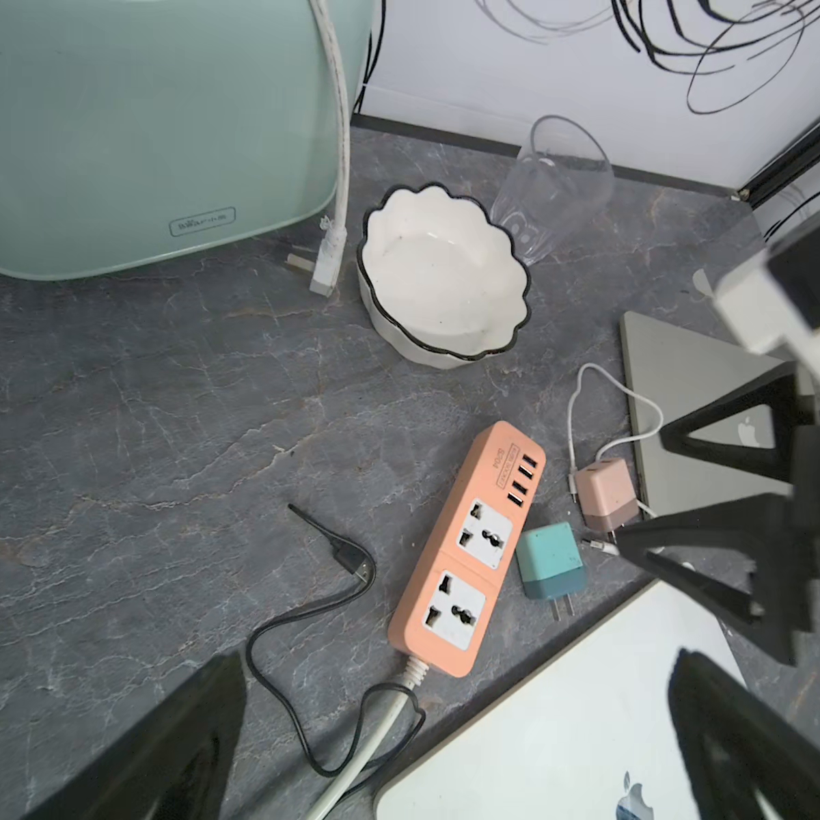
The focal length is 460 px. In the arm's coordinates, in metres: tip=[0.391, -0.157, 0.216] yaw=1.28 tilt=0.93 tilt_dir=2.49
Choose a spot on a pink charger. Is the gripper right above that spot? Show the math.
Pink charger: at (605, 489)
Where the gripper would land: (302, 632)
Offset right in the image: about 0.214 m
Offset up in the image: about 0.092 m
Image right, in the arm's axes = (cos(yaw), sin(yaw)) = (cos(1.28), sin(1.28)) = (0.287, 0.958)
Image up, in the arm's axes = (-sin(yaw), cos(yaw)) = (-0.958, 0.287)
Move = offset right * image right + offset up * image up = 0.214 * (0.287, 0.958) + 0.092 * (-0.958, 0.287) = (-0.027, 0.231) m
Goal = tip + move = (0.391, -0.157) + (-0.027, 0.231) = (0.364, 0.074) m
Length of the move = sqrt((-0.027)^2 + 0.231^2) = 0.233 m
Lined up (within 0.02 m)? 0.233 >= 0.02, so no
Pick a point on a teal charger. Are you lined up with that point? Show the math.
Teal charger: at (549, 561)
Where the gripper would land: (302, 632)
Offset right in the image: about 0.159 m
Offset up in the image: about 0.040 m
Image right, in the arm's axes = (cos(yaw), sin(yaw)) = (cos(1.28), sin(1.28)) = (0.287, 0.958)
Image up, in the arm's axes = (-sin(yaw), cos(yaw)) = (-0.958, 0.287)
Move = offset right * image right + offset up * image up = 0.159 * (0.287, 0.958) + 0.040 * (-0.958, 0.287) = (0.007, 0.164) m
Goal = tip + move = (0.391, -0.157) + (0.007, 0.164) = (0.398, 0.007) m
Length of the move = sqrt(0.007^2 + 0.164^2) = 0.164 m
Lined up (within 0.02 m)? 0.164 >= 0.02, so no
